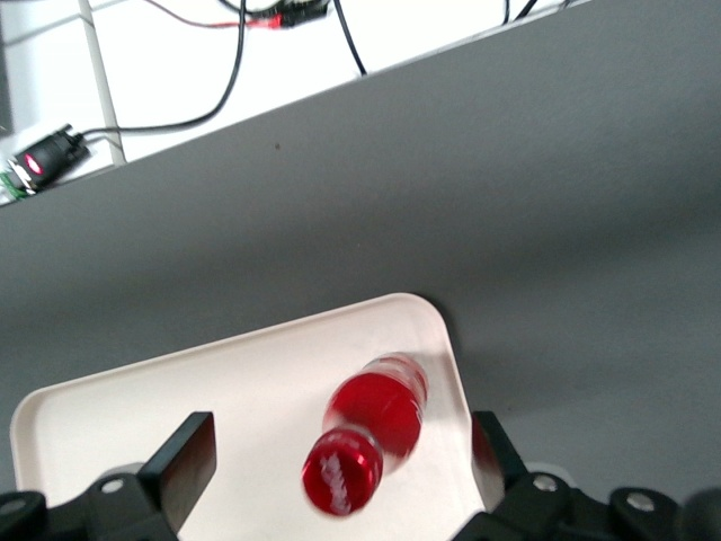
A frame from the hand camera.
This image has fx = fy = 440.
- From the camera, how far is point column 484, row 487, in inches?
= 4.6
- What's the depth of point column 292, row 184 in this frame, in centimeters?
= 35.2
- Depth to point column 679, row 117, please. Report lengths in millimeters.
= 318
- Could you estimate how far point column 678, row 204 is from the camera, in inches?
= 12.3
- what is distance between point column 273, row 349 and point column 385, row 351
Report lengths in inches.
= 3.5
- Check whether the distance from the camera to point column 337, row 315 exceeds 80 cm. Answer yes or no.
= No
